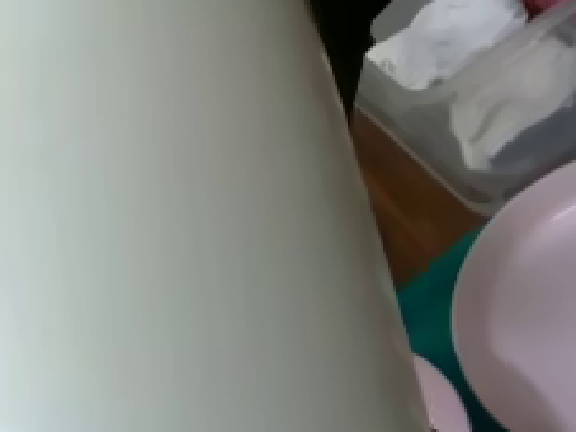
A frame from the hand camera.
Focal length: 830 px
What distance separates pixel <173, 247> from pixel <105, 235> (centimetres)?
0.5 centimetres.

What distance separates pixel <331, 402> from pixel <300, 372> (centimetres)?
0.3 centimetres.

What distance separates pixel <493, 247> from pixel <74, 326>?
A: 21.7 centimetres
B: 10.8 centimetres
C: 43.9 centimetres
D: 5.3 centimetres
C: 43.9 centimetres

Let me know whether pixel <493, 247> is farther from the camera than 97 centimetres.
A: Yes
B: No
B: No

If I'm looking through this camera, how far away is pixel <105, 235>?
A: 1.9 centimetres
B: 3.5 centimetres
C: 6.3 centimetres
C: 6.3 centimetres

What distance separates pixel <331, 402> from the camera?
A: 13.9 centimetres
B: 64.6 centimetres
C: 6.5 centimetres
D: 30.0 centimetres
C: 6.5 centimetres

